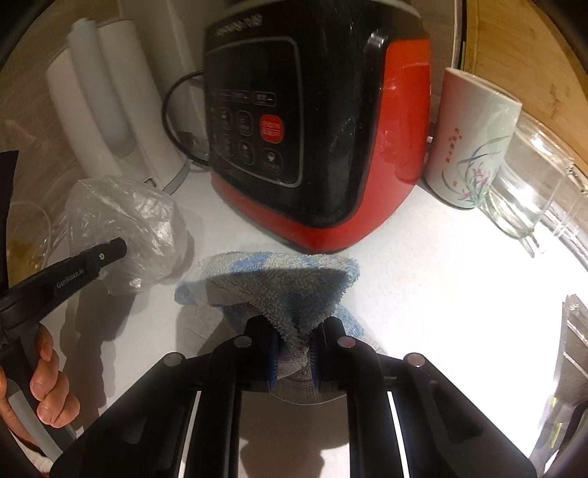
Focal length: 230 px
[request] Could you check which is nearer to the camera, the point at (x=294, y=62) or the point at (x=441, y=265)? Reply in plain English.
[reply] The point at (x=294, y=62) is nearer the lens.
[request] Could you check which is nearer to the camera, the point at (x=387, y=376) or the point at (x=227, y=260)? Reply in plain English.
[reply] The point at (x=387, y=376) is nearer the lens.
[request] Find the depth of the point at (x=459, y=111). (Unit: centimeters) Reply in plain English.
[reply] The camera is 13.3 centimetres from the point at (x=459, y=111).
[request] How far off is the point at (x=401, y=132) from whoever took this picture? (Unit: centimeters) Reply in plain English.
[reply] That's 13.0 centimetres.
